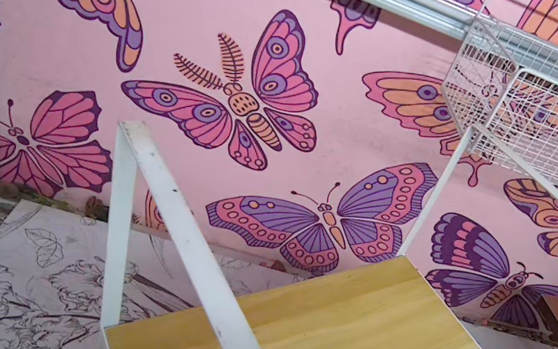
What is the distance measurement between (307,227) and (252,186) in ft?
0.33

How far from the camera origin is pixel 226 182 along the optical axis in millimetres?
661

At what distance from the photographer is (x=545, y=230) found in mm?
658

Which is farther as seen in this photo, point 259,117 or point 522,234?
point 522,234

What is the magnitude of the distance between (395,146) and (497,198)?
0.17 metres

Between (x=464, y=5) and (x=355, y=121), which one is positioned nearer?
(x=464, y=5)

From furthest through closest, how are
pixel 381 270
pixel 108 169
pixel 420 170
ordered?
pixel 108 169
pixel 420 170
pixel 381 270

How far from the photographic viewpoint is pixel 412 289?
425mm

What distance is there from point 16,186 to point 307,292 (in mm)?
498

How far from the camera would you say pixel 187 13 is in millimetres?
551

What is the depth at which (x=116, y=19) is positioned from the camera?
1.861 feet

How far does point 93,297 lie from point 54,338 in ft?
0.21

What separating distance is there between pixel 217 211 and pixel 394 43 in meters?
0.33

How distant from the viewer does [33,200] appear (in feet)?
2.21

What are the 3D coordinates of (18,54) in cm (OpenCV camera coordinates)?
(-29.5, -12.6, 60.0)

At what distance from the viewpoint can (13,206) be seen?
660mm

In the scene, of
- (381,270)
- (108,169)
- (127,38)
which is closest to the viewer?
(381,270)

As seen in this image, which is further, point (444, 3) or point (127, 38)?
point (127, 38)

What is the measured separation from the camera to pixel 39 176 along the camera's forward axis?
69.0 cm

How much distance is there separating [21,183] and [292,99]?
15.55 inches

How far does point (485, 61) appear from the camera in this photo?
524 millimetres

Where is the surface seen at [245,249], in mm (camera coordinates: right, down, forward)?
(-46, 109, 719)

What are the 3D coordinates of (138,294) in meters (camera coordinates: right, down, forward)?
(-0.169, 0.141, 0.598)
